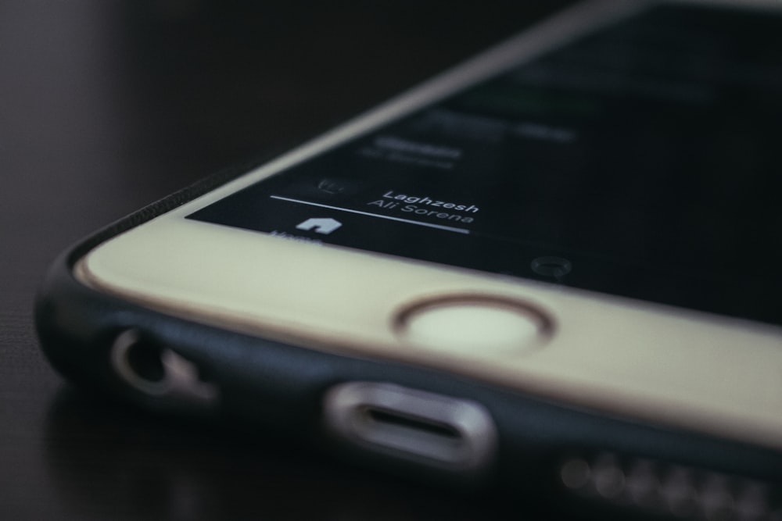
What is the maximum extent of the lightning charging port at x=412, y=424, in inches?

0.4 in.

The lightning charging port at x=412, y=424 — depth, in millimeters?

97 mm.

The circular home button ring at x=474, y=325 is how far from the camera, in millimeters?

103 mm.

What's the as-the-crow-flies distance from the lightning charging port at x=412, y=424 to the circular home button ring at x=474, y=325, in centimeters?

1.0 cm.

